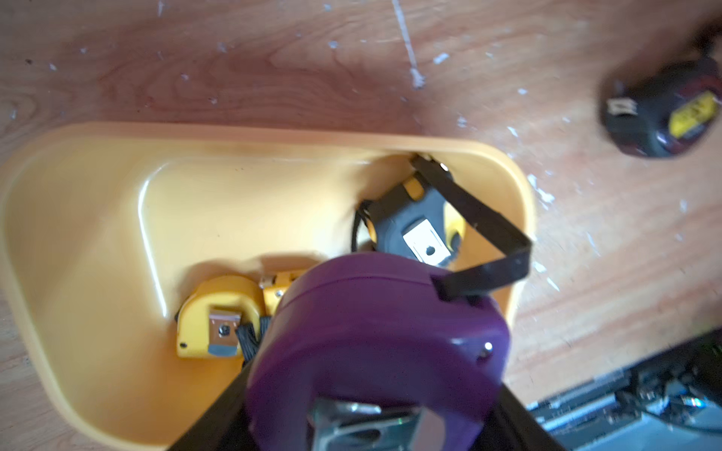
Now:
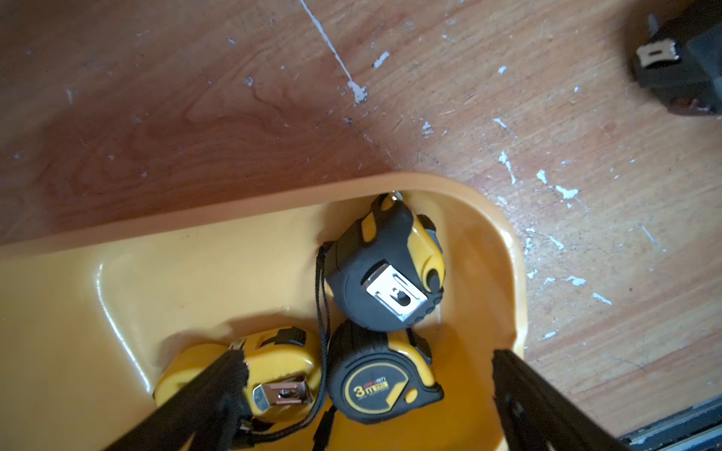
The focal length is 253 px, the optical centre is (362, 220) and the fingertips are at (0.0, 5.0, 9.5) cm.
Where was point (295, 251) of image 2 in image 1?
[337, 202]
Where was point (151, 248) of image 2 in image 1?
[203, 173]
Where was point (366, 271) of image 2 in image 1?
[407, 222]
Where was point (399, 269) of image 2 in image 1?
[434, 226]
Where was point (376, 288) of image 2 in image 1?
[411, 239]
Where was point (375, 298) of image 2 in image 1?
[409, 247]
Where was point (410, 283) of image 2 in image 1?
[439, 239]
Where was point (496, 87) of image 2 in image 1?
[516, 104]
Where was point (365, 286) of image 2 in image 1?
[403, 236]
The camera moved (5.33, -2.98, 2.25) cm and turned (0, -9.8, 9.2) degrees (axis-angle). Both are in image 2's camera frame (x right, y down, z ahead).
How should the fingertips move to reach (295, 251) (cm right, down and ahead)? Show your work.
In image 1: (337, 202)
Lens distortion: small
With the camera's turn undone = (337, 202) rotated by (0, 9.8, -9.2) degrees = (378, 203)
Disparity in x = 378 − 295 = 83 px
Pixels from centre = 378 − 362 = 16 px
Depth = (focal length × move right − pixels from centre × move ahead) ÷ disparity = (253 × 5.33 − 16 × 2.25) ÷ 83 = (1348.49 − 36) ÷ 83 = 1312.49 ÷ 83 = 15.8 cm
Right of the camera = (x − centre x) × depth ÷ focal length = (295 − 362) × 15.8 ÷ 253 = -4.2 cm
Down from the camera = (y − centre y) × depth ÷ focal length = (251 − 220) × 15.8 ÷ 253 = 1.9 cm
Offset = (right, down, depth) − fingertips = (-4.2, 1.9, 15.8) − (0.0, 5.0, 9.5) = (-4.2, -3.1, 6.3) cm
If I closed now, would that point be between the fingertips? no
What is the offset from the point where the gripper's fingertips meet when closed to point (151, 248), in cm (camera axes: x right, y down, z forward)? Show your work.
In image 1: (203, 173)
Lens distortion: small
With the camera's turn undone = (203, 173) rotated by (0, 9.8, -9.2) degrees = (253, 198)
Disparity in x = 253 − 151 = 102 px
Pixels from centre = 253 − 362 = -109 px
Depth = (focal length × move right − pixels from centre × move ahead) ÷ disparity = (253 × 5.33 − (-109) × 2.25) ÷ 102 = (1348.49 − (-245.25)) ÷ 102 = 1593.74 ÷ 102 = 15.6 cm
Right of the camera = (x − centre x) × depth ÷ focal length = (151 − 362) × 15.6 ÷ 253 = -13.0 cm
Down from the camera = (y − centre y) × depth ÷ focal length = (248 − 220) × 15.6 ÷ 253 = 1.7 cm
Offset = (right, down, depth) − fingertips = (-13.0, 1.7, 15.6) − (0.0, 5.0, 9.5) = (-13.0, -3.3, 6.1) cm
If I closed now, would that point be between the fingertips? no
